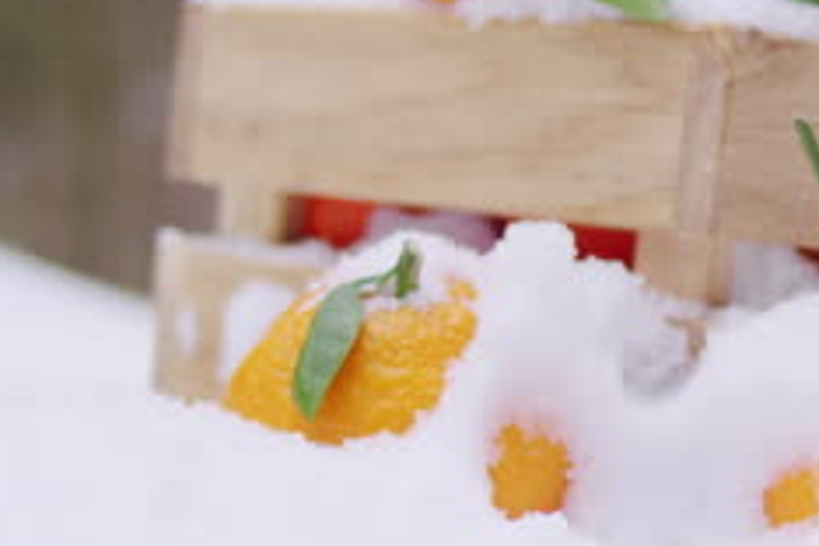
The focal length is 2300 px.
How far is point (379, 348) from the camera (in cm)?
57.0
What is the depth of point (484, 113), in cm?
68.4
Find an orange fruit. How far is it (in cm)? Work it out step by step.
Position in the image: (365, 376)
Edges: (225, 404), (474, 334)
Size in the image = sqrt((474 - 225)**2 + (404 - 334)**2) = 259 px
Real size ~ 6.4 cm
Distance = focal length * real size / size in the image = 2300 * 6.4 / 259 = 56.8 cm
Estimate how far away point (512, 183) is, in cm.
67.6
